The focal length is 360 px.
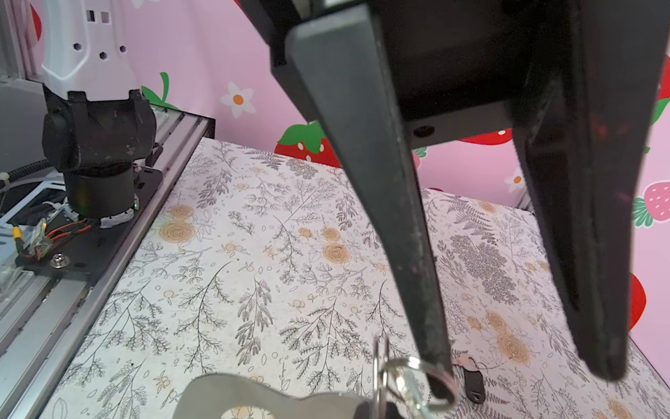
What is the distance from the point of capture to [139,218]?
0.473 m

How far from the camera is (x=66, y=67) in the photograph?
34.8cm

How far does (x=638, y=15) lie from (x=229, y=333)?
0.385m

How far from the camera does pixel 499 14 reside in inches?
3.10

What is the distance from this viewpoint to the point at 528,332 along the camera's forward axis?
473 millimetres

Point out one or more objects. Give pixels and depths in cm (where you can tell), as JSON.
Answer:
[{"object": "small ring", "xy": [408, 363]}, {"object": "black-headed key", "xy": [472, 380], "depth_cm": 38.5}, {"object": "keyring", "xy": [440, 390]}]

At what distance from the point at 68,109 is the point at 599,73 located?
42.3 cm

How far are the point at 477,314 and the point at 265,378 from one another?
0.296 m

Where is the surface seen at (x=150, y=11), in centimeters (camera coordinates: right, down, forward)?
(-29.7, -30.4, 64.3)

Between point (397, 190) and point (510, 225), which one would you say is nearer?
point (397, 190)

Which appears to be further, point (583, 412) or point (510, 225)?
point (510, 225)

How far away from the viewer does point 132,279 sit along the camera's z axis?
40.3cm

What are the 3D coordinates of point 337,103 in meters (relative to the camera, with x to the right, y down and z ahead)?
(0.001, -0.020, 0.074)

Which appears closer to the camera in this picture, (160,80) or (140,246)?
(140,246)

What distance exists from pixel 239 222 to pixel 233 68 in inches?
12.29

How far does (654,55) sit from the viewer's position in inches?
2.29

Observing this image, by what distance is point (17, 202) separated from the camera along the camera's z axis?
448 mm

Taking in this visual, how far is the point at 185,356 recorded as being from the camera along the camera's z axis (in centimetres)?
34.8
